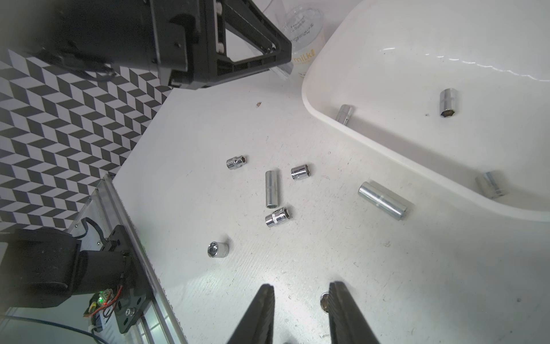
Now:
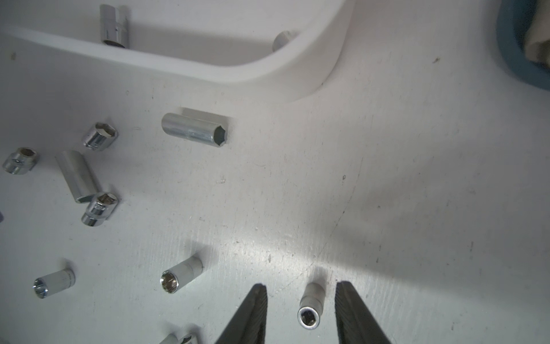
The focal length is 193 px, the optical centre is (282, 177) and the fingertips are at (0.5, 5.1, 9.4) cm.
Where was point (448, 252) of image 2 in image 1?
out of view
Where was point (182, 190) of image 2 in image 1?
[347, 235]
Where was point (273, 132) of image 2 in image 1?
[451, 231]
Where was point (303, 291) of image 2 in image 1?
out of view
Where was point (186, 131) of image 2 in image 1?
[375, 199]
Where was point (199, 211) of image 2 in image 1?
[356, 257]
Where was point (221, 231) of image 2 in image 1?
[370, 283]
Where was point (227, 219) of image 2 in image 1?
[381, 276]
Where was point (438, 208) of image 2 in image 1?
out of view
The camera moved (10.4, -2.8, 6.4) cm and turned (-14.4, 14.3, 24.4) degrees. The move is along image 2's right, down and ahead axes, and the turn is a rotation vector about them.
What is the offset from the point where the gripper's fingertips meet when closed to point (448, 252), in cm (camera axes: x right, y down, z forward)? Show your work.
Same point in image 1: out of view, so can't triangulate
Depth by eye ≈ 11.4 cm
Right of the camera ≈ 9.8 cm
Down from the camera ≈ 4.2 cm
Offset = (right, down, depth) - fingertips = (9.8, 4.2, 11.4) - (0.5, 5.1, 9.4) = (9.3, -0.9, 2.0) cm
Would closing now pinch that exact spot? no
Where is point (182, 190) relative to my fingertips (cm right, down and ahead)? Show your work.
Same point in image 1: (347, 235)
Lens distortion: small
Corrected for the turn = (347, 235) rotated by (14.4, -14.3, -24.4) degrees = (303, 165)
Parallax in x = 303 - 182 = 121 px
Pixels from centre = 303 - 282 = 21 px
Depth = (focal length * move right - pixels from centre * move ahead) / parallax = (193 * 10.4 - 21 * 6.4) / 121 = (2007.2 - 134.4) / 121 = 1872.8 / 121 = 15.5 cm
Right of the camera = (x - centre x) * depth / focal length = (182 - 282) * 15.5 / 193 = -8.0 cm
Down from the camera = (y - centre y) * depth / focal length = (190 - 177) * 15.5 / 193 = 1.0 cm
Offset = (right, down, depth) - fingertips = (-8.0, 1.0, 15.5) - (0.5, 5.1, 9.4) = (-8.5, -4.1, 6.1) cm
Would closing now pinch that exact spot? no
